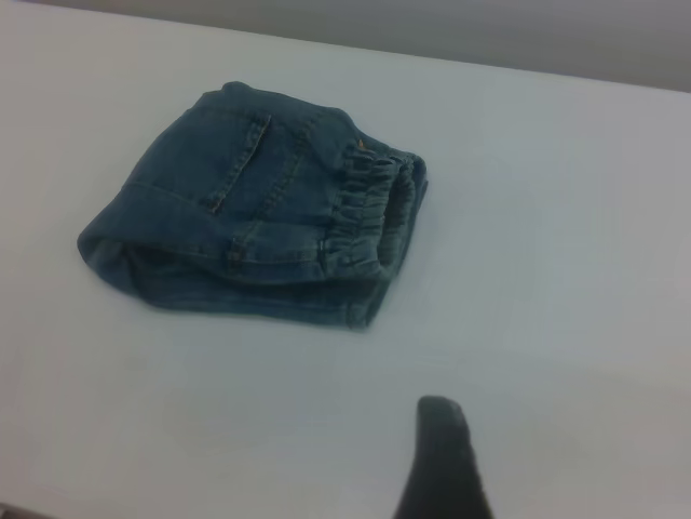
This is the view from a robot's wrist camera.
camera depth of point (x=83, y=80) - 722 mm
point (x=486, y=376) vs point (x=491, y=122) closest - point (x=486, y=376)
point (x=515, y=293) distance from lens - 545 mm
distance from point (x=513, y=263) to point (x=515, y=293) - 33 mm
point (x=487, y=237) camera distance - 584 mm
lens-to-point (x=38, y=408) distance - 468 mm
